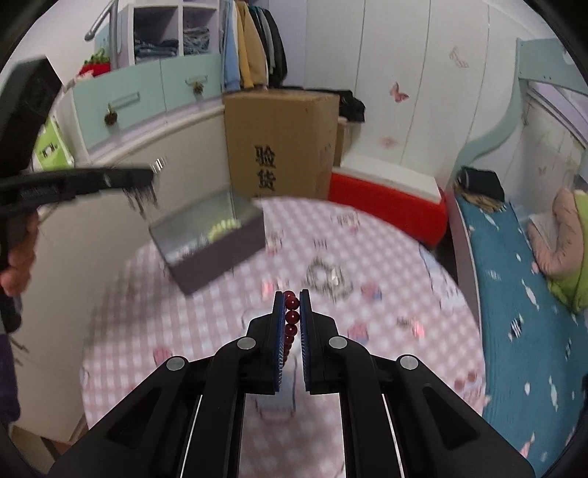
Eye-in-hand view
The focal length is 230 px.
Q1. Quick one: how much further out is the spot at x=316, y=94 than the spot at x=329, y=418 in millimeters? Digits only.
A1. 680

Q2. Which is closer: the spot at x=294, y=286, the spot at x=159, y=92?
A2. spot at x=294, y=286

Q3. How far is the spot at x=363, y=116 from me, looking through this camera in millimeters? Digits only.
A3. 1165

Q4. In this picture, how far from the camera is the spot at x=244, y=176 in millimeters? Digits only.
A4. 1077

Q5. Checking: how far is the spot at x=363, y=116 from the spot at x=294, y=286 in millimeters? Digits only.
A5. 1280

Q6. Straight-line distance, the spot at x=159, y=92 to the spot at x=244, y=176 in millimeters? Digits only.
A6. 590

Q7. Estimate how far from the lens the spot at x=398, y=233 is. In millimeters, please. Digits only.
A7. 372

